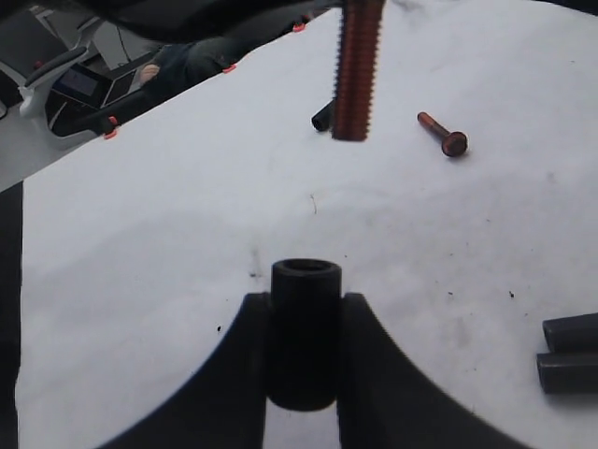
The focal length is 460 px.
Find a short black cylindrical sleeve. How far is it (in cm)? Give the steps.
Pixel: (305, 332)
Endpoints: (298, 411), (308, 258)
Apparent size = √((308 - 298)² + (411 - 258)²) = 153 px
Actual size ≈ 3.6 cm
Distance from the camera = focal length · actual size / apparent size = 460 · 3.6 / 153 = 10.8 cm
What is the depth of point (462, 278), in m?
0.276
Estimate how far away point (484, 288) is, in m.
0.265
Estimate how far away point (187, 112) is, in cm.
61.6
